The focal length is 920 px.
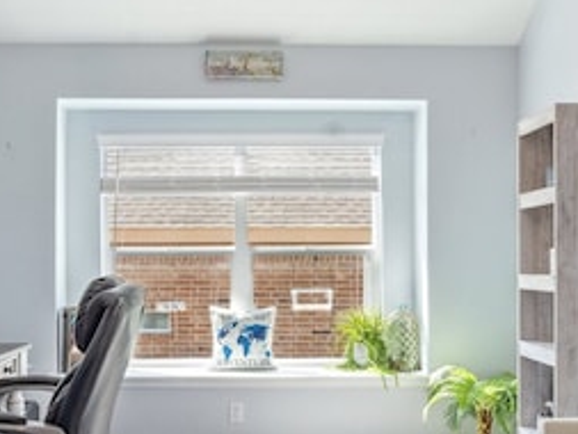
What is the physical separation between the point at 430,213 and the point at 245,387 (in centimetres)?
145

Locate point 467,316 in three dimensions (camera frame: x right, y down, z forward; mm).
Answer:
(1025, 572, 5213)

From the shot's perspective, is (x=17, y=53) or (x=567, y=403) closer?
(x=567, y=403)

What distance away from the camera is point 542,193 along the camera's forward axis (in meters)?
3.93

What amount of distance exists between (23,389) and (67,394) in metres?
0.73

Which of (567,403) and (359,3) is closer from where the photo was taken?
(567,403)

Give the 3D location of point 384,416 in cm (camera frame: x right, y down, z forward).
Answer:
(55, 115, 522)

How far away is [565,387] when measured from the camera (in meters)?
3.63

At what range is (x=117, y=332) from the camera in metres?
2.87

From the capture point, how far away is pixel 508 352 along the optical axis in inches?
205

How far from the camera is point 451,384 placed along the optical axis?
16.1ft

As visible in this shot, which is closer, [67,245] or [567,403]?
[567,403]

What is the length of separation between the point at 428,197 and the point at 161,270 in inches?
67.2

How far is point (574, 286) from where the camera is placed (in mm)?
3666

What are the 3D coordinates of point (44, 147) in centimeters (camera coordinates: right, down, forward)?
(-136, -38, 528)

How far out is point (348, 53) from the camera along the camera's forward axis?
5.31 metres

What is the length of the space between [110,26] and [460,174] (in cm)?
211

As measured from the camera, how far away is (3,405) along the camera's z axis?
3.78 m

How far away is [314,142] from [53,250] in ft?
5.43

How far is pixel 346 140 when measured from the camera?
563 centimetres

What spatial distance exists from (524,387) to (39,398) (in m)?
2.59
